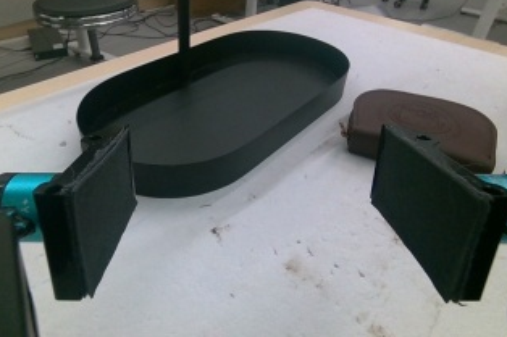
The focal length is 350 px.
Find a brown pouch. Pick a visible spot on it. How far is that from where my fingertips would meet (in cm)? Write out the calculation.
Where the fingertips would meet: at (252, 166), depth ≈ 11.4 cm
Brown pouch: at (430, 115), depth ≈ 28.9 cm
Forward = object depth − fingertip depth = 28.9 − 11.4 = 17.5 cm
Right of the fingertips ≈ 16.2 cm
Down from the fingertips ≈ -3.1 cm
Straight-line distance = √(forward² + right² + down²) = √(17.5² + 16.2² + (-3.1)²) = 24.0 cm
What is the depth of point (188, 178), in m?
0.235
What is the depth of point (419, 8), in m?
2.884
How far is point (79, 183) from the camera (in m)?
0.071
